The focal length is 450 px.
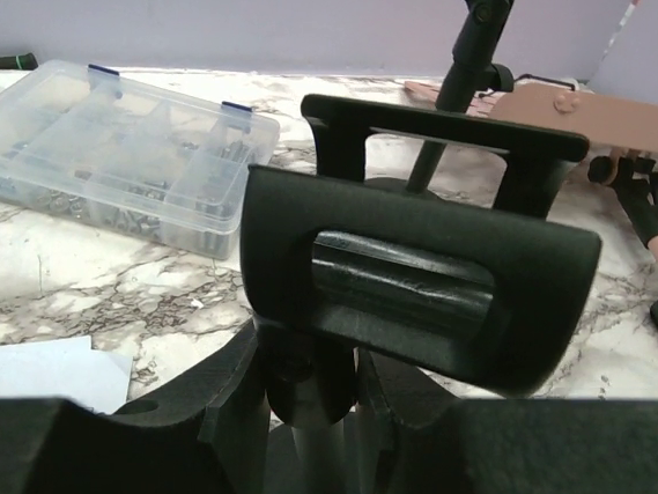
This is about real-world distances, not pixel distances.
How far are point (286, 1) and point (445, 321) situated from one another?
513 mm

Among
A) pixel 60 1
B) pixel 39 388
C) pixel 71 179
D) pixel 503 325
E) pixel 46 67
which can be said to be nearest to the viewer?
pixel 503 325

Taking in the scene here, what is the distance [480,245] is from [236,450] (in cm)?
5.4

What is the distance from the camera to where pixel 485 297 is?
2.81 inches

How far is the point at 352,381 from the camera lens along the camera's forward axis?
0.112m

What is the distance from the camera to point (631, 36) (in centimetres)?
68.3

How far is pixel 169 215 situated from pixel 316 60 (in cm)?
34.3

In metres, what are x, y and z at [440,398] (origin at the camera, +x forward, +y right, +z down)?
(0.078, 0.019, 0.026)

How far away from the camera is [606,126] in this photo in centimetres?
36.5

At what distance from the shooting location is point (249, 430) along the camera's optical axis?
0.091 meters

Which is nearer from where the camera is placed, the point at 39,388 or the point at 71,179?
the point at 39,388

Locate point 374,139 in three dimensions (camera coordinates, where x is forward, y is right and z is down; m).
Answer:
(0.480, 0.048, -0.113)

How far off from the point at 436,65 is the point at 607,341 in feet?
1.410

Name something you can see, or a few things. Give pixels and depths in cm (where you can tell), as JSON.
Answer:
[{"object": "clear plastic compartment box", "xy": [111, 144]}, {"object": "black round-based mic holder", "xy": [423, 282], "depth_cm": 7.4}]

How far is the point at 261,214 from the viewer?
0.261ft

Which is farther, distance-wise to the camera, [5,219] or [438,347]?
[5,219]

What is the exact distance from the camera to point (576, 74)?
28.83 inches

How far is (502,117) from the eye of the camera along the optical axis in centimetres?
35.2
